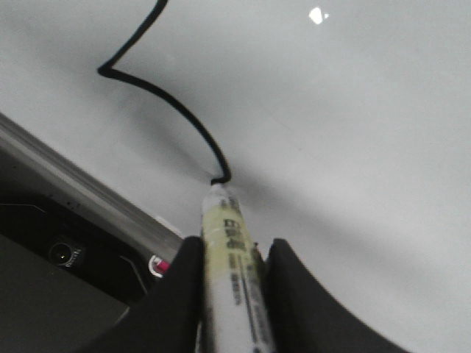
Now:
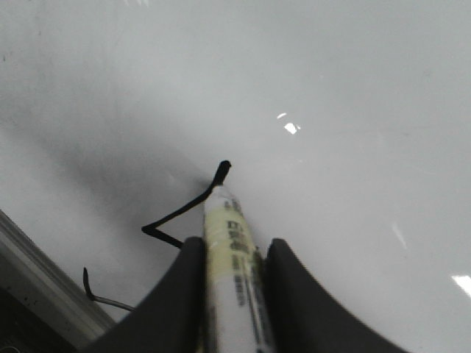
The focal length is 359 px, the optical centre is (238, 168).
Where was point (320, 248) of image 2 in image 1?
[307, 60]
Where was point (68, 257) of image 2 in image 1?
[30, 122]
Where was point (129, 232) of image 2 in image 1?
[85, 82]
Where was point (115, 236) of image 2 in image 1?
[71, 89]
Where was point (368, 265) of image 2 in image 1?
[370, 72]
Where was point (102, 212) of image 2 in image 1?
[48, 61]
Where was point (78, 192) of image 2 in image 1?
[14, 39]
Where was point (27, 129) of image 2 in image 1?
out of view
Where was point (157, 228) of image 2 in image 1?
[112, 71]
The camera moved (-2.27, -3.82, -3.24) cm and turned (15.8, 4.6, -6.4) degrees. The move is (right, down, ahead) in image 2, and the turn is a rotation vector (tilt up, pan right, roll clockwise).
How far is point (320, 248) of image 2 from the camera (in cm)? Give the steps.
Match in image 1: (307, 60)
Lens distortion: small
Corrected for the turn = (307, 60) rotated by (-15.8, -4.6, 6.4) degrees = (281, 169)
Shift in y = 169 - 248 = -79 px
Pixels from centre = 169 - 168 = 1 px
Depth = (focal length * move down - pixels from centre * move ahead) / shift = (359 * (-3.82) - 1 * (-3.24)) / (-79) = (-1371.38 - (-3.24)) / (-79) = -1368.14 / (-79) = 17.3 cm
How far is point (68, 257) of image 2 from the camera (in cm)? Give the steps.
Match in image 1: (30, 122)
Lens distortion: small
Corrected for the turn = (30, 122) rotated by (-15.8, -4.6, 6.4) degrees = (-8, 196)
Shift in x = -8 - 68 = -76 px
Pixels from centre = -8 - 238 = -246 px
Depth = (focal length * move right - pixels from centre * move ahead) / shift = (359 * (-2.27) - (-246) * (-3.24)) / (-76) = (-814.93 - 797.04) / (-76) = -1611.97 / (-76) = 21.2 cm
